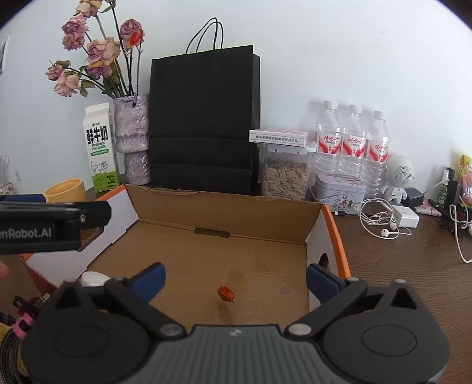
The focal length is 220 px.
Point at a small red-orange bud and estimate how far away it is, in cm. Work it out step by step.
Pixel: (226, 293)
Edge pixels: (218, 288), (234, 301)
Size in the image = sqrt((234 - 218)^2 + (301 - 288)^2) = 21 px
Real size ≈ 2.1 cm
Depth = focal length * real size / size in the image = 220 * 2.1 / 21 = 22.0 cm
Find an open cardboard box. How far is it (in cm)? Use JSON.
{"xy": [224, 213], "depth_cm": 32.2}
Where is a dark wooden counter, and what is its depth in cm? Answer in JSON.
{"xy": [413, 266], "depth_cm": 25.7}
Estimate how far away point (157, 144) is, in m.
0.479
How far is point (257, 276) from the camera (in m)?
0.260
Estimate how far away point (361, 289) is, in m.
0.076
